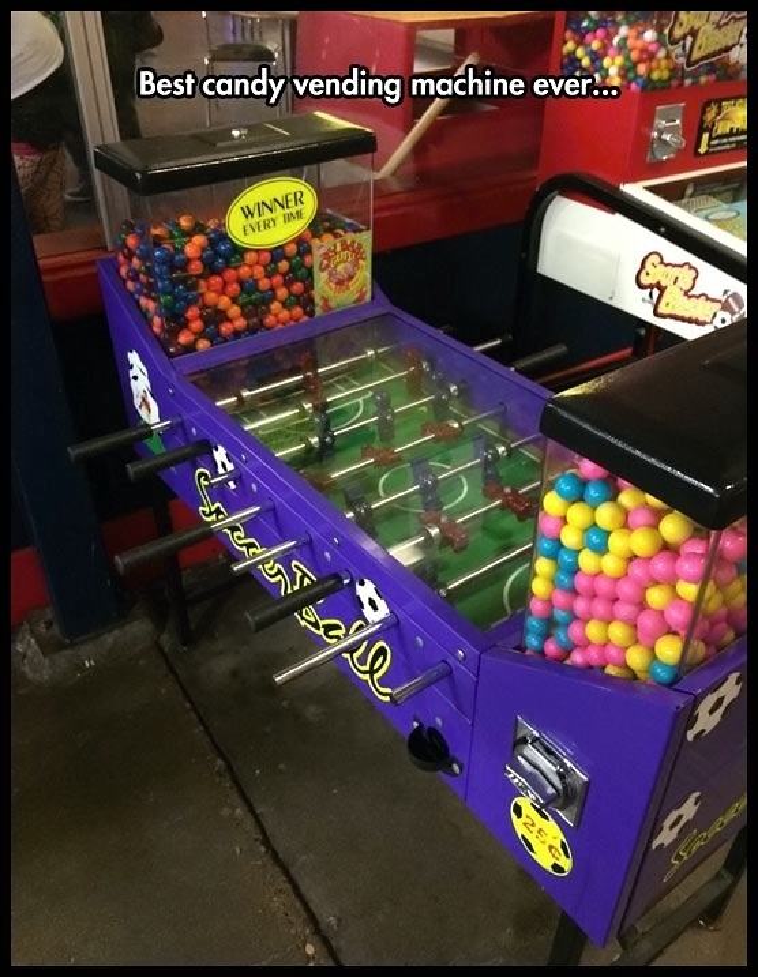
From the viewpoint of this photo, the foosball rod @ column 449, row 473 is 179 centimeters away.
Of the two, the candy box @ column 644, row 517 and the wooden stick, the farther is the wooden stick.
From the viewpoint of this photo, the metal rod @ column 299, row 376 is 197 centimeters away.
